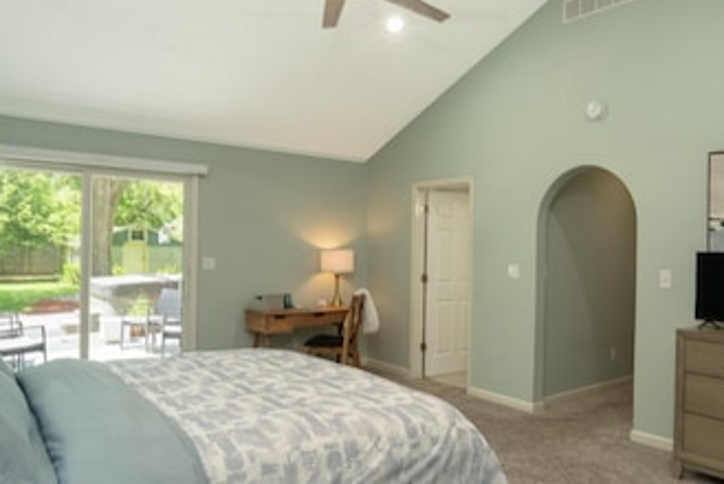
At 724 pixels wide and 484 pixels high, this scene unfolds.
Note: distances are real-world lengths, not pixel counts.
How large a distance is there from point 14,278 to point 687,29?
5460mm

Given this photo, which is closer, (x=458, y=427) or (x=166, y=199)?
(x=458, y=427)

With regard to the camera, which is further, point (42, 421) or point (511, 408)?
point (511, 408)

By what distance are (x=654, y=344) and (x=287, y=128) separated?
3.89 metres

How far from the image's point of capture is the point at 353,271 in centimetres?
677

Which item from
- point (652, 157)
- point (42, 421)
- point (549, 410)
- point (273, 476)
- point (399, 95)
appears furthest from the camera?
point (399, 95)

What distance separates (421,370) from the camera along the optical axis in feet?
20.2

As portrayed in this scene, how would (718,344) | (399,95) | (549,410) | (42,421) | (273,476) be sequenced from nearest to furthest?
(273,476)
(42,421)
(718,344)
(549,410)
(399,95)

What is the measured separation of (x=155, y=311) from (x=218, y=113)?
6.33ft

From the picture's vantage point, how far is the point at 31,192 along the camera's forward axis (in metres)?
5.39

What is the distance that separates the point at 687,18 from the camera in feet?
12.4

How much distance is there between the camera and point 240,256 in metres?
6.19

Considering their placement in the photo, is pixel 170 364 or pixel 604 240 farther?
pixel 604 240

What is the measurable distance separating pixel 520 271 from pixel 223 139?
3.11 metres

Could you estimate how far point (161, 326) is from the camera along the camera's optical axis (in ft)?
19.5

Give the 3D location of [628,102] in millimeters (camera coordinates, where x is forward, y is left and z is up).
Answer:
(4145, -1927, 1004)

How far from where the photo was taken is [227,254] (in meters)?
6.12

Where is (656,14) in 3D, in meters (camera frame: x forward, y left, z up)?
(3.96, -2.05, 1.57)

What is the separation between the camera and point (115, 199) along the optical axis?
568cm

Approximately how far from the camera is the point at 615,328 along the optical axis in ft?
18.4

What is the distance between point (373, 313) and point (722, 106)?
3.80m

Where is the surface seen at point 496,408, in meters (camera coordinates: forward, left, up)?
(4.98, -1.16, -1.40)

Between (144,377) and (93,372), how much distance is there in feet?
0.95
